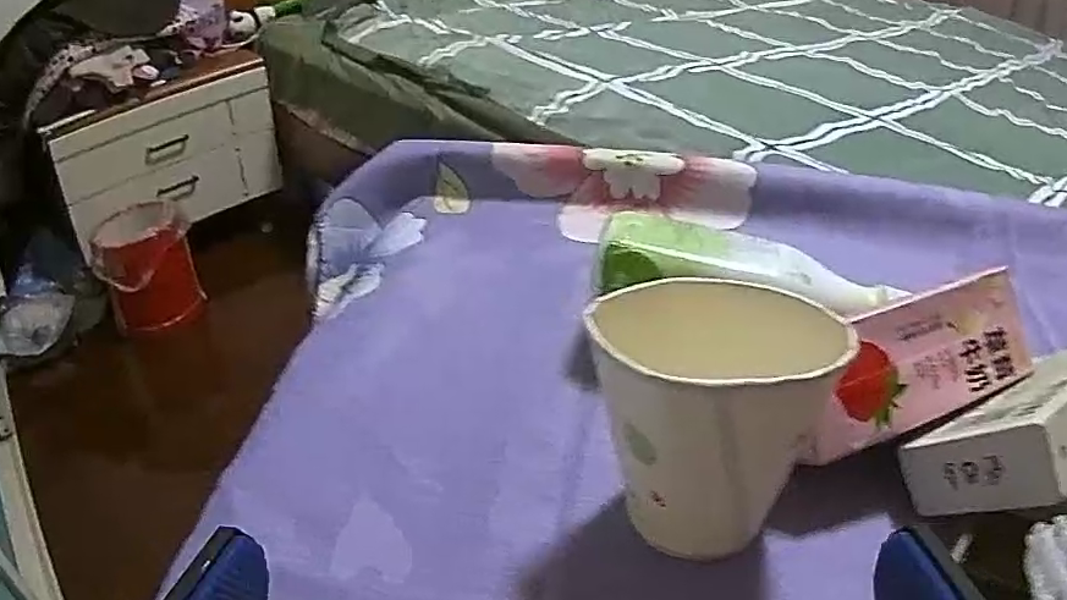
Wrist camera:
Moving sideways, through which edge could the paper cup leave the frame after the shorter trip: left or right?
Right.
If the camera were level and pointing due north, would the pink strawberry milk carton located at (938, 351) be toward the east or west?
East.
